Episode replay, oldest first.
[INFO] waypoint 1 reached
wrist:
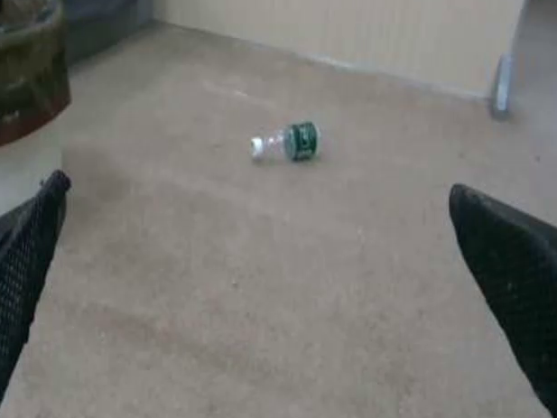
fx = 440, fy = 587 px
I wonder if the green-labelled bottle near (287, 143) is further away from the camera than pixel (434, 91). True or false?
false
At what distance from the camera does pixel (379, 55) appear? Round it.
about 153cm
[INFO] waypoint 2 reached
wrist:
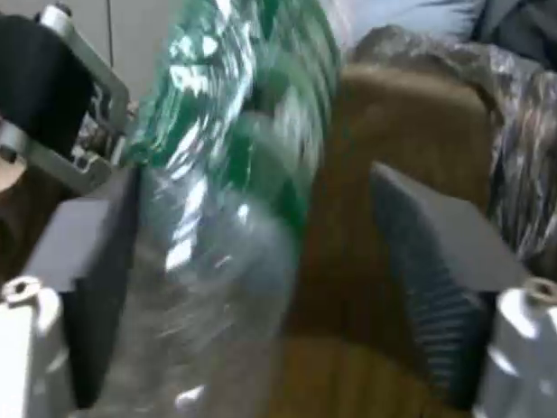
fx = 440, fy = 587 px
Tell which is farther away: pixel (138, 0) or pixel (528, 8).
pixel (138, 0)
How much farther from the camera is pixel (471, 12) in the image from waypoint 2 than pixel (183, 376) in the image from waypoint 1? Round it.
62cm
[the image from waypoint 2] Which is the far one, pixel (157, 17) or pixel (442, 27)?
pixel (157, 17)
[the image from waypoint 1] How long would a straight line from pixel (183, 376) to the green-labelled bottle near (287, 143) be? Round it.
about 53cm
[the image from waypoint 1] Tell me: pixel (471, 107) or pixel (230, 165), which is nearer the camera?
pixel (230, 165)
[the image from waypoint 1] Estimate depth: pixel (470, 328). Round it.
about 68cm
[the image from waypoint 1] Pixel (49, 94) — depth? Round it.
about 61cm
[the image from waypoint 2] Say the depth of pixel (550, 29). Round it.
about 89cm
